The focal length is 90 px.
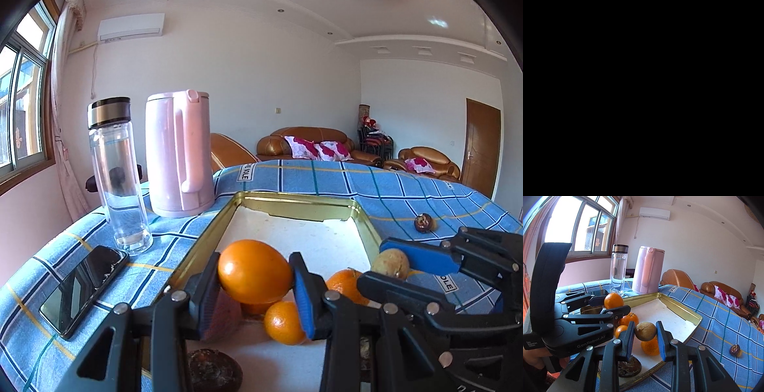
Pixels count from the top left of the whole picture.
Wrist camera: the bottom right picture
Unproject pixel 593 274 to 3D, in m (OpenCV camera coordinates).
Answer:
(-0.940, -0.462, 1.478)

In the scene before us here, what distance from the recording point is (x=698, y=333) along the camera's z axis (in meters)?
0.243

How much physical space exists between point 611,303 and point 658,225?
8.694 feet

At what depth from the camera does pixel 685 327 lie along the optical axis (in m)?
0.254

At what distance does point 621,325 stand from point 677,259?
8.175 feet

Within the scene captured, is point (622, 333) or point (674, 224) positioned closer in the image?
point (622, 333)

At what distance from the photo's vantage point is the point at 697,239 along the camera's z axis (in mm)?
1857

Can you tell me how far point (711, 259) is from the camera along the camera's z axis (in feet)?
6.554

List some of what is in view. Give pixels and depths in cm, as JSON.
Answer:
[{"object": "brownish round fruit", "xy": [645, 331], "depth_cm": 10.3}]

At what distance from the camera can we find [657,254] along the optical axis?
357mm

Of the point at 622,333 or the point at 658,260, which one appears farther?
the point at 658,260

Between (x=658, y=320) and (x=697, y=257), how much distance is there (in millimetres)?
2616

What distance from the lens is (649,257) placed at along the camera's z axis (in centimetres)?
31.5

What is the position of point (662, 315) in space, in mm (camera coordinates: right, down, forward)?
(59, 51, 296)

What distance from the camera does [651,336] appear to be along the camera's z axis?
103mm

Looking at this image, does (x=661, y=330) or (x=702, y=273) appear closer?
(x=661, y=330)

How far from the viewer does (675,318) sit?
290 mm

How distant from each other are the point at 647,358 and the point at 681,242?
2651mm
